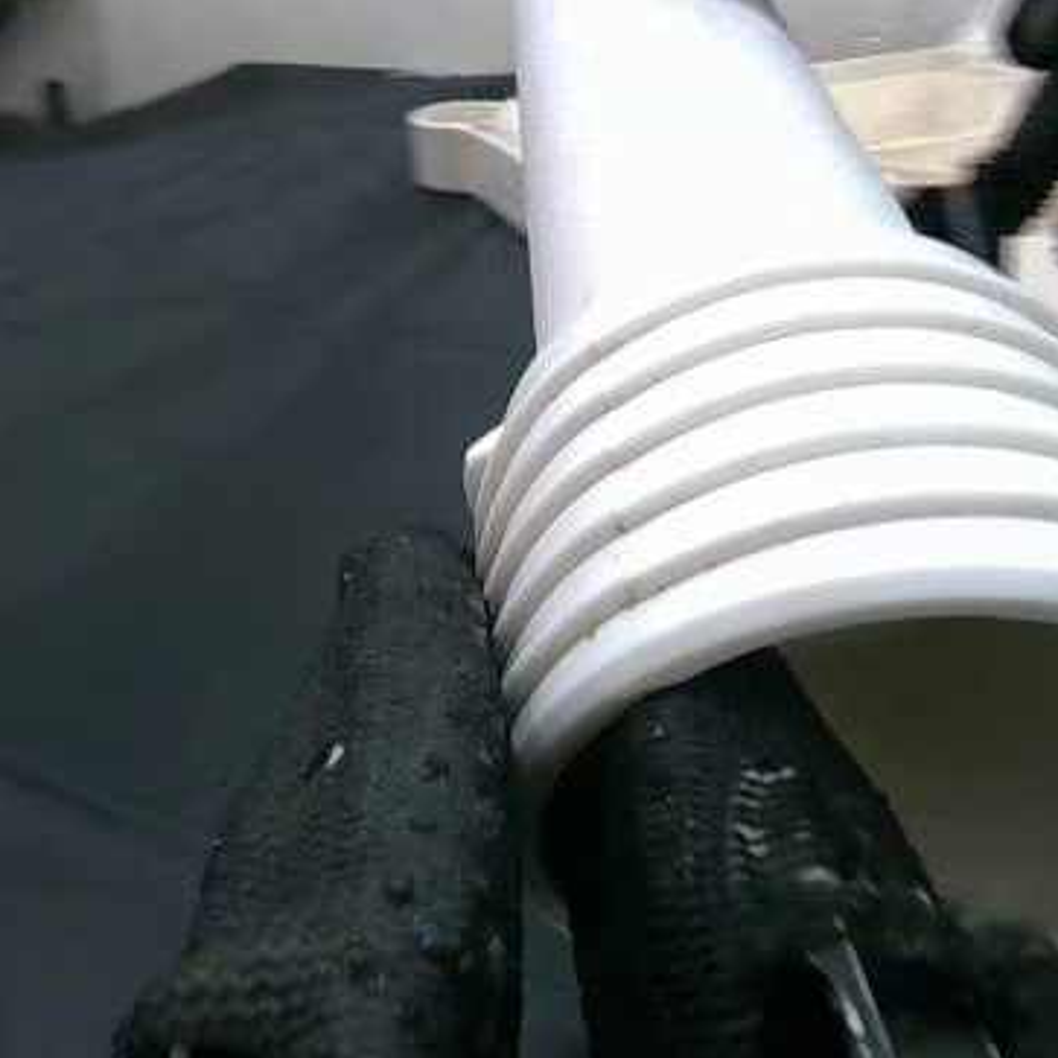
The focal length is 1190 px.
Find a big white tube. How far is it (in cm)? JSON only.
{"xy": [1001, 598], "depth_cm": 6.2}
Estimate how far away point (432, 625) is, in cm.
7.3
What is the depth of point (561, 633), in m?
0.068
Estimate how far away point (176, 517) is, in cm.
34.6
